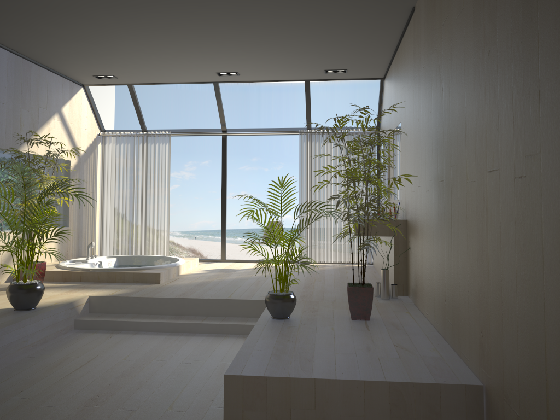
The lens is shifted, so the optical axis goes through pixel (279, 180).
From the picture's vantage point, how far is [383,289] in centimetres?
471

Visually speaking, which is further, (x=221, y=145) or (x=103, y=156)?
(x=221, y=145)

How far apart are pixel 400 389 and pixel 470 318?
1.91 ft

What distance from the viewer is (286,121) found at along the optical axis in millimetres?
18172

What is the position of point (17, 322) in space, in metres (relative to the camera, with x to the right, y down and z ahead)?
(-2.04, 1.10, 3.75)

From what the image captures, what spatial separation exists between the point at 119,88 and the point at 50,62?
35.6ft

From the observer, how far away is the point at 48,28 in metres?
5.06

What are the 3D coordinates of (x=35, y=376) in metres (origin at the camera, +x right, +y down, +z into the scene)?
(-1.67, 1.34, 3.32)

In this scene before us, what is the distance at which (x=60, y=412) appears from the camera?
108 inches

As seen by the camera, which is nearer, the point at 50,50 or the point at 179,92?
the point at 50,50

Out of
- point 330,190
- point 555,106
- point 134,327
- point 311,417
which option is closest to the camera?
point 555,106

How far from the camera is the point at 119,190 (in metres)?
7.85

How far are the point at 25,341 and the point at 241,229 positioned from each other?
14.1m

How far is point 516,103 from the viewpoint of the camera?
2046 mm

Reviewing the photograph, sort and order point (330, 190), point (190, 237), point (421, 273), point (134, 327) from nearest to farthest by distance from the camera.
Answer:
point (421, 273), point (134, 327), point (330, 190), point (190, 237)

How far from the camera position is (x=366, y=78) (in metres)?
7.01

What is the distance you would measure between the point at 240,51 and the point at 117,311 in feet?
10.6

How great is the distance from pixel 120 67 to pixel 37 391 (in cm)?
452

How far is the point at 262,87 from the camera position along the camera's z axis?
18.3 m

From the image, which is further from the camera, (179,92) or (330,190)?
(179,92)

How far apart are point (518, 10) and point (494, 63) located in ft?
1.08

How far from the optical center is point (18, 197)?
5438mm

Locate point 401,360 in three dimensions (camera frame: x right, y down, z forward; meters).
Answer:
(0.72, 1.06, 2.86)
